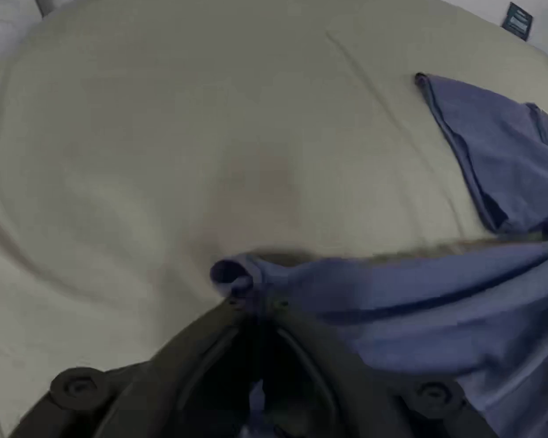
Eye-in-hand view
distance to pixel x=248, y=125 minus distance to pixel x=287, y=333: 0.085m
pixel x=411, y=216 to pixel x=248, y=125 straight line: 0.124m
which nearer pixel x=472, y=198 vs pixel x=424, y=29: Pixel x=472, y=198
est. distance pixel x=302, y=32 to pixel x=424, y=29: 0.258m
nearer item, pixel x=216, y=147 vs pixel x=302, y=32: Pixel x=216, y=147
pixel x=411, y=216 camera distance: 0.142m
